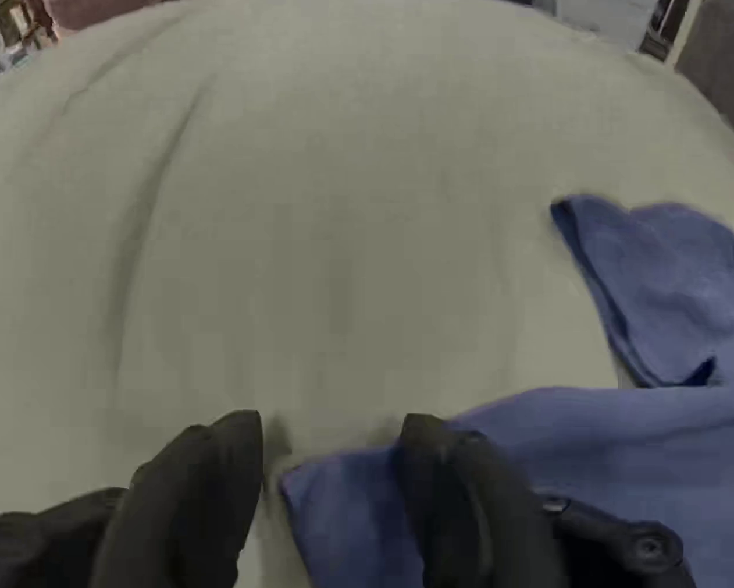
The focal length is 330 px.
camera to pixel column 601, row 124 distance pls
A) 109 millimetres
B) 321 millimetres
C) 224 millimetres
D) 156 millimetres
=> C
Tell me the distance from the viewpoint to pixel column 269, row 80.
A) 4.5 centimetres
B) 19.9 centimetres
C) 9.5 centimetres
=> B
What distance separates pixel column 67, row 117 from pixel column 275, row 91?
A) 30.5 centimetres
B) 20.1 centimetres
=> B
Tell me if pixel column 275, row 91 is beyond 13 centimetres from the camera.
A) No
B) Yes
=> B
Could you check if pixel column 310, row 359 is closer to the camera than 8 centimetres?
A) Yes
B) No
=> B
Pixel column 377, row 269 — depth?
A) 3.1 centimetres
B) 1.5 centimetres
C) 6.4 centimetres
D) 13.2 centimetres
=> D
